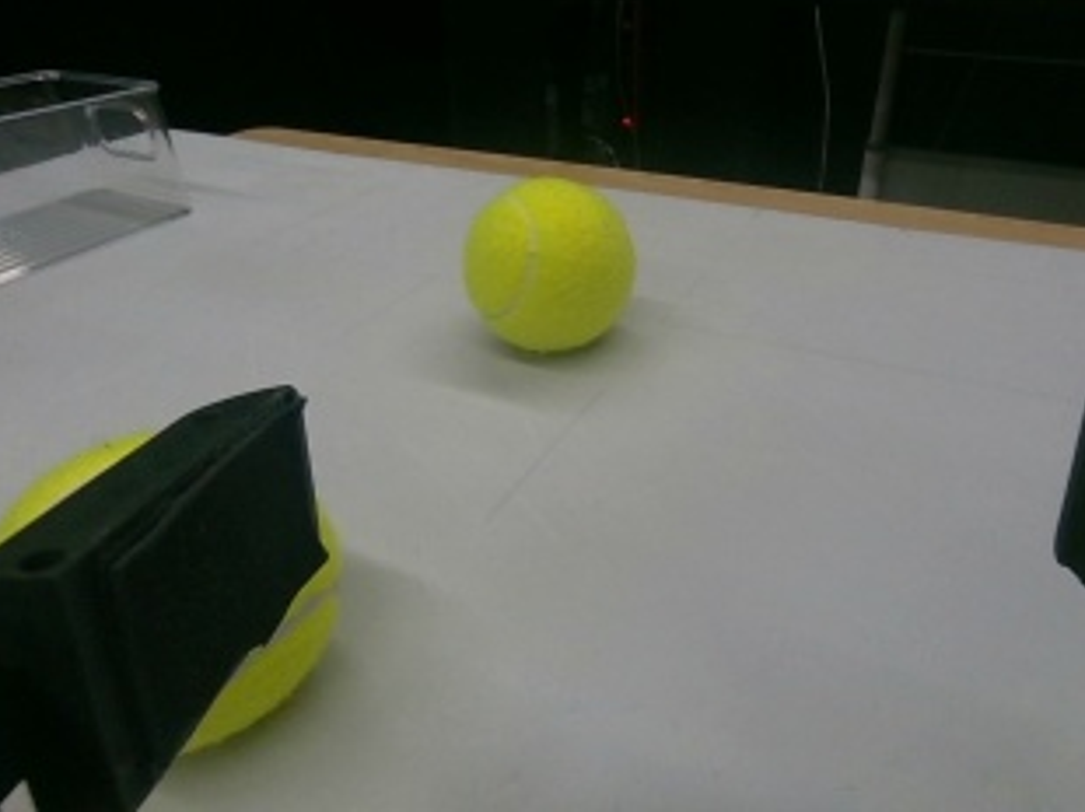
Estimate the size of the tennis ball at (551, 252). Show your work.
Physical span ≈ 6.2 cm
Edges: (551, 180), (551, 351)
Apparent span = 351 - 180 = 171 px
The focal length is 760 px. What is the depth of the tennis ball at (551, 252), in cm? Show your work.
Depth = focal length × physical span / apparent span = 760 × 6.2 / 171 = 27.6 cm
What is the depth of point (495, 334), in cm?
31.9
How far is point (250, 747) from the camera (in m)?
0.16
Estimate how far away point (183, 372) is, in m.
0.30
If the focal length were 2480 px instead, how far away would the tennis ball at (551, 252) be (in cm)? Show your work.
Depth = focal length × physical span / apparent span = 2480 × 6.2 / 171 = 89.9 cm
